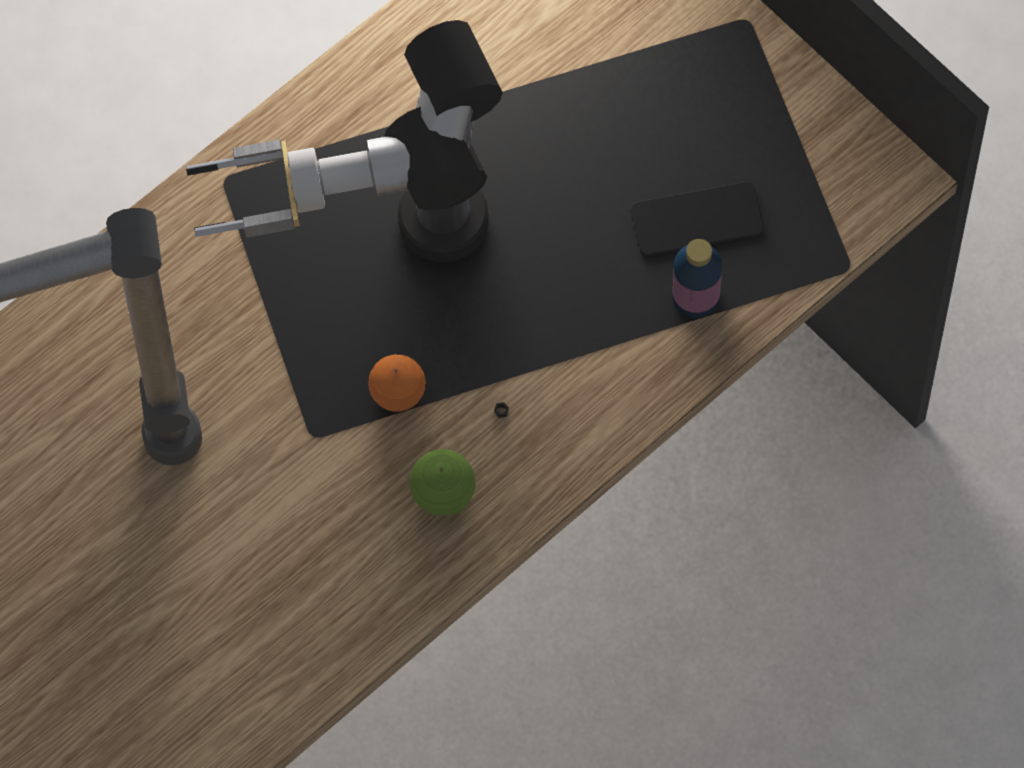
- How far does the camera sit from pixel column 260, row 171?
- That's 5.00 m.
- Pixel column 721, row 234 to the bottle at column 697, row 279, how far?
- Somewhere around 0.14 m.
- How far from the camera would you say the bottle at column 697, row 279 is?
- Roughly 4.82 m from the viewpoint.
